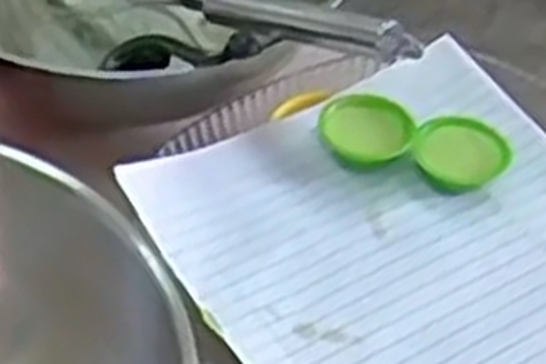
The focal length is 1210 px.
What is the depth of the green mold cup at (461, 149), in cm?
54.5
